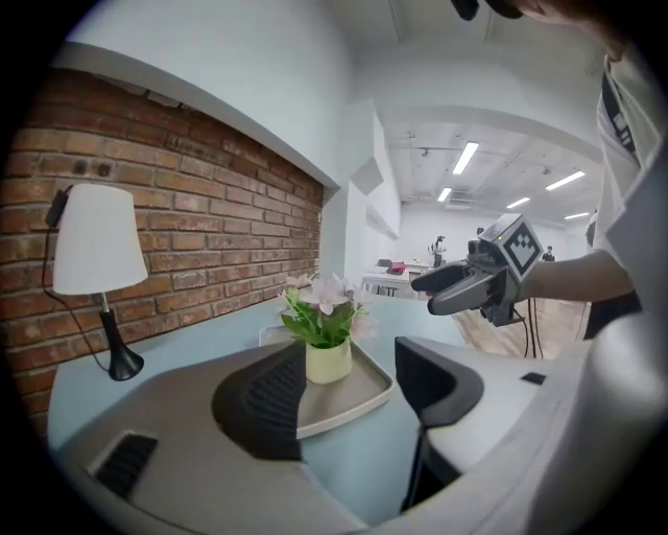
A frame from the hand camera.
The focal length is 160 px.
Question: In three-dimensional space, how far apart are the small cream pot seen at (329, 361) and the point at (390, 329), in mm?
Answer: 294 mm

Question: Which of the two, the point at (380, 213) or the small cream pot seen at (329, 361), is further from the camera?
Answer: The point at (380, 213)

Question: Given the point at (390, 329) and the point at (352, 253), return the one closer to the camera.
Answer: The point at (390, 329)

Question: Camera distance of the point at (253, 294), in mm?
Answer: 594 mm

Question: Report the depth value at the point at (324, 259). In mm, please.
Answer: 1014 mm

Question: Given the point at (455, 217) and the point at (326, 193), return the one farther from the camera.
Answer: The point at (455, 217)

